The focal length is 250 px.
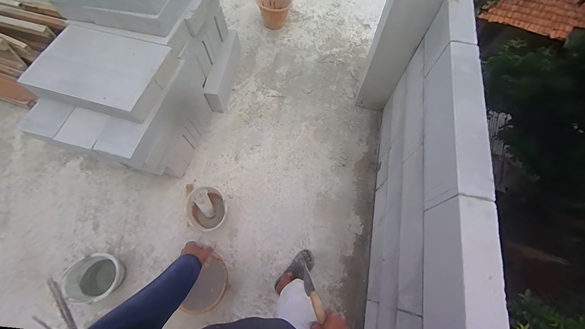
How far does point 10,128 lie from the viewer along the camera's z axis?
1.926 m

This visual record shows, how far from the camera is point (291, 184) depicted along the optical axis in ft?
5.373

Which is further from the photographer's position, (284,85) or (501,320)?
(284,85)

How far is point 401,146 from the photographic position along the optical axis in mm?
1274

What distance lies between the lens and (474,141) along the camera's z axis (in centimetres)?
76.8

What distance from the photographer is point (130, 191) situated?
1692mm

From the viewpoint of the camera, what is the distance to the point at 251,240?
4.942 feet

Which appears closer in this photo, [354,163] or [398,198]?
[398,198]

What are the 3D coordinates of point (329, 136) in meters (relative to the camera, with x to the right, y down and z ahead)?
(0.261, -0.197, 1.767)

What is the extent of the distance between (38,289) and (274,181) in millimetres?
1495

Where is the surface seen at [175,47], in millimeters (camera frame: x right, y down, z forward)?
(-633, -633, 1364)

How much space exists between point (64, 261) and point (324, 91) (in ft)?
6.602

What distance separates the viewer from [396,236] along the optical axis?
3.619ft

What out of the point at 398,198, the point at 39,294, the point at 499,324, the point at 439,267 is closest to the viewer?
the point at 499,324

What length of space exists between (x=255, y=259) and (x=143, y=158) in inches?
32.02

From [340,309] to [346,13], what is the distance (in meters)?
2.453

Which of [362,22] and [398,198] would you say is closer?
[398,198]

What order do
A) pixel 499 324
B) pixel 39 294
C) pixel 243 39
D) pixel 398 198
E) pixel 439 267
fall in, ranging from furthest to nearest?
pixel 243 39 > pixel 39 294 > pixel 398 198 > pixel 439 267 > pixel 499 324

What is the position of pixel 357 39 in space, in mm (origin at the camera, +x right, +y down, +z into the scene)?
(573, -1105, 2231)

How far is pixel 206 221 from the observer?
1.456 metres

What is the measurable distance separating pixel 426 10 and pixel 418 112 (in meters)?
0.481

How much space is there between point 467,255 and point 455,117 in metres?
0.423

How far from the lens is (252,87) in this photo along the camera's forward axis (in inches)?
78.08
